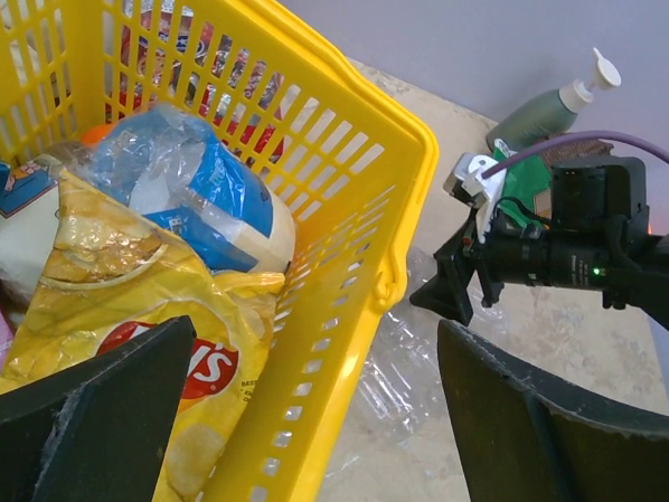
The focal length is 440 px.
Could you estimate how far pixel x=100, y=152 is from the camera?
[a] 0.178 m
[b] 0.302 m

b

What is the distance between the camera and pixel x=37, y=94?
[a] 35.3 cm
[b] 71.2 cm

a

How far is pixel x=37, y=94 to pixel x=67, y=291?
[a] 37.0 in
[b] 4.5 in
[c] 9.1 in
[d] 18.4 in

c

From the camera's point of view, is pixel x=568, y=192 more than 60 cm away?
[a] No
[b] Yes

a

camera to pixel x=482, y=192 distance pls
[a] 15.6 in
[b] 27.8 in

a

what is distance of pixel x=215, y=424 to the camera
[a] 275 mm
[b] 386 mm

a

